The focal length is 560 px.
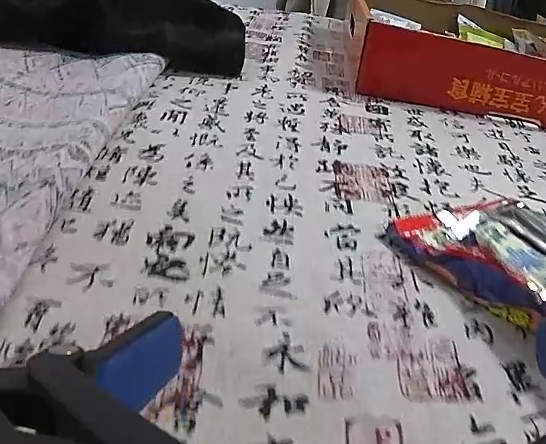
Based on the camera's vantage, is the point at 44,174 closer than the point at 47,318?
No

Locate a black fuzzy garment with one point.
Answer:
(110, 5)

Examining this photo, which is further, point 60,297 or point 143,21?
point 143,21

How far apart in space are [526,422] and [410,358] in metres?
0.06

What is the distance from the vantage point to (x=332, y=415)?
0.20 metres

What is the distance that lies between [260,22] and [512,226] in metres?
0.48

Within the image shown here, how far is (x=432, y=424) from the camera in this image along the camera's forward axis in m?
0.20

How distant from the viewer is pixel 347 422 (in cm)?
20.3

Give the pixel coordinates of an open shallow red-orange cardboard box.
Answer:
(489, 79)

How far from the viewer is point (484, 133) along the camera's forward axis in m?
0.46

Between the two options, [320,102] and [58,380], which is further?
[320,102]

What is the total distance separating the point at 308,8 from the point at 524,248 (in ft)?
4.15

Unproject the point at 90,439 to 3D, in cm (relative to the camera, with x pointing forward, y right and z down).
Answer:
(7.5, -2.8, 3.2)

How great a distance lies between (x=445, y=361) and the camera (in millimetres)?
233

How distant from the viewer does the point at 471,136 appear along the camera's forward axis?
17.61 inches

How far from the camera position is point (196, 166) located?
1.136ft

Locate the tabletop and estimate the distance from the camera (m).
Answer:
[296,206], 0.323 m

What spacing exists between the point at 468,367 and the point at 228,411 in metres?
0.11

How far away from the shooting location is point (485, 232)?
0.893 feet

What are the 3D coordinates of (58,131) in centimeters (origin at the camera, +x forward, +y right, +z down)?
(33.3, -13.8, -5.5)
